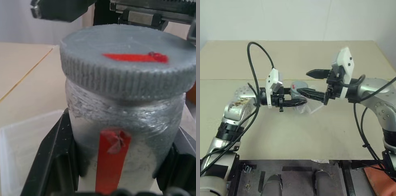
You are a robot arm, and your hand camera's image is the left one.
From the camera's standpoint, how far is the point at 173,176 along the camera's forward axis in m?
0.06

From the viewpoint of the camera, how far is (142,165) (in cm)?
6.0

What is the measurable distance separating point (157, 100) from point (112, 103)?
14mm

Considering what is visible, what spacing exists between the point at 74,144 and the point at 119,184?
0.02 metres

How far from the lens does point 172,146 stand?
6.4 centimetres

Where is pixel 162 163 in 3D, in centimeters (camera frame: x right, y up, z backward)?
(2.7, -2.7, -6.6)

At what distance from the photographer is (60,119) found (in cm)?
7.6

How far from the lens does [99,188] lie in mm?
68

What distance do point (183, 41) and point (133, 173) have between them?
2.23 inches

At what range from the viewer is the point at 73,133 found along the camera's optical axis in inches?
2.53

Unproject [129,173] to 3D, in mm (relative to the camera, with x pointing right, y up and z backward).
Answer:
(12, -29, -62)

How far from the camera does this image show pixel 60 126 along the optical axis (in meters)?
0.07

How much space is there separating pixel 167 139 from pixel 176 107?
12 millimetres

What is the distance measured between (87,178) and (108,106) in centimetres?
3.8

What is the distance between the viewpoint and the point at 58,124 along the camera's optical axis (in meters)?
0.07

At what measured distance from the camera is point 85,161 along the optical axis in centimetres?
6.5

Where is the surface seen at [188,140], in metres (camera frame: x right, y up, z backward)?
(0.037, -0.018, -0.066)

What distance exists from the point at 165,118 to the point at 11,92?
385mm
